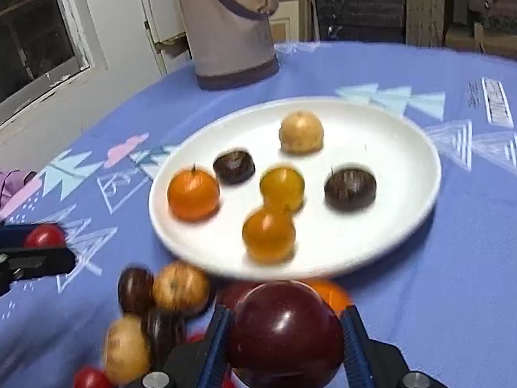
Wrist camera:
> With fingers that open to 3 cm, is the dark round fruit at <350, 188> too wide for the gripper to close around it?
Yes.
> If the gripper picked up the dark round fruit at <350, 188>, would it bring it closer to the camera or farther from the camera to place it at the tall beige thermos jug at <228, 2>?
Farther.
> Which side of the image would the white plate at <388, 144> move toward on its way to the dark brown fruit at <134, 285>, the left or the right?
Left.
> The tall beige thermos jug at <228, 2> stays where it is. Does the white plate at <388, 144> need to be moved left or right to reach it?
Left.
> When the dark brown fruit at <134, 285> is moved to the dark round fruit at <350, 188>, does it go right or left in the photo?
Right.
